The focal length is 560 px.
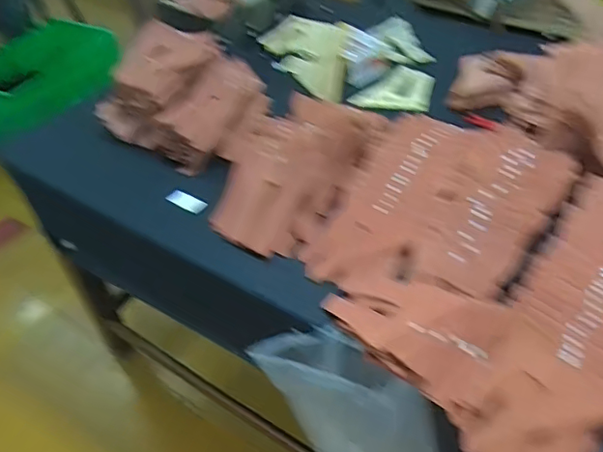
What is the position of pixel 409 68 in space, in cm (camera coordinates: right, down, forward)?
(25.0, -36.6, 128.2)

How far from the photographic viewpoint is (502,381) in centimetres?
68.0

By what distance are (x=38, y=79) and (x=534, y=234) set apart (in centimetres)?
235.3

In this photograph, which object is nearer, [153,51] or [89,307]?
[153,51]

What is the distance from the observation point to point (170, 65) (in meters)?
1.129

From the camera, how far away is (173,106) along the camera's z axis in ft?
3.648

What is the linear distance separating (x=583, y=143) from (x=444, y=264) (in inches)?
12.86

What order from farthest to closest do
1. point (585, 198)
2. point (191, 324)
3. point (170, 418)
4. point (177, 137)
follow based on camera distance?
point (170, 418), point (191, 324), point (177, 137), point (585, 198)

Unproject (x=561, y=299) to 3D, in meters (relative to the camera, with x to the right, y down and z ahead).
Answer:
(0.343, 0.097, 0.722)

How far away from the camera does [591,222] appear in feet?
2.720

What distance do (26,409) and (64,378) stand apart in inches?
5.47

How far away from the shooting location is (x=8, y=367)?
5.783ft

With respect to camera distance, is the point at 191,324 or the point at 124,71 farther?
the point at 191,324

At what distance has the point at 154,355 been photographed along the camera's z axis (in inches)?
62.68

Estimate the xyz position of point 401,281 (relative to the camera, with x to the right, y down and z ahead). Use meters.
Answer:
(0.151, 0.084, 0.835)

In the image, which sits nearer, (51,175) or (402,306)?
(402,306)

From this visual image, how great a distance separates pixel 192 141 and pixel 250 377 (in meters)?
0.681

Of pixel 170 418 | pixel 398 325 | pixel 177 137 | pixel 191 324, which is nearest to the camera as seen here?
pixel 398 325

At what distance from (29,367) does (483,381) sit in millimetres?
1485

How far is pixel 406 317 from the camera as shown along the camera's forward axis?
0.743 meters

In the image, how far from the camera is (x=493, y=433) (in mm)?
652

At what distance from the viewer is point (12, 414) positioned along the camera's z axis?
1.660m

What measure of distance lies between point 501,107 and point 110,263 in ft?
2.925
